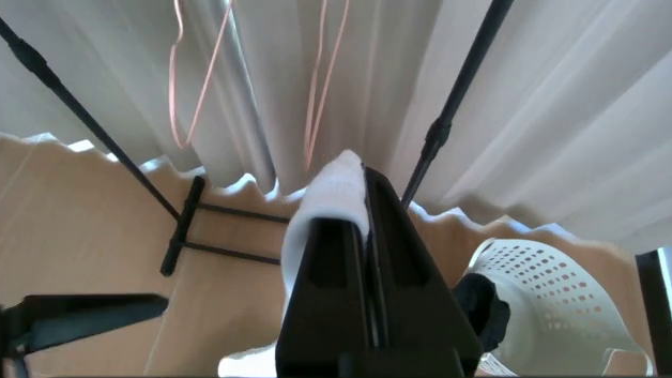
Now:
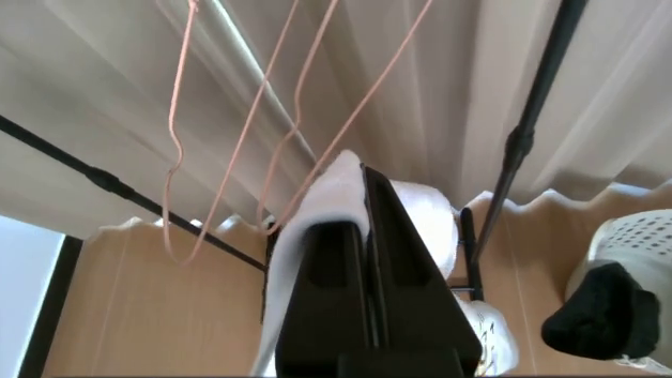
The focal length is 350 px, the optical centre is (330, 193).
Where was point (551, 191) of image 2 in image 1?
[458, 209]
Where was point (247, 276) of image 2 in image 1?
[159, 220]
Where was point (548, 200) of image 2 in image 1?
[453, 217]
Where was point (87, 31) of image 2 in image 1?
out of view
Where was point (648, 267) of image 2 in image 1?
[512, 291]
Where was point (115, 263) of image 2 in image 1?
[7, 174]
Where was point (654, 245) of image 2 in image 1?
[520, 274]
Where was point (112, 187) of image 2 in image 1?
[36, 69]
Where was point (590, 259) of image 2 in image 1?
[469, 266]
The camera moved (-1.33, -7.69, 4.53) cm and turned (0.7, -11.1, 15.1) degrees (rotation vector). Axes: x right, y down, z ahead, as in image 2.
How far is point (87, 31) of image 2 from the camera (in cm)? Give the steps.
Same point in image 1: out of view, so can't triangulate
Estimated depth ≈ 56.3 cm
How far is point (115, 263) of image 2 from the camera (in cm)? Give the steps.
Same point in image 1: (7, 174)
Lens distortion: too large to triangulate
Estimated depth ≈ 167.6 cm
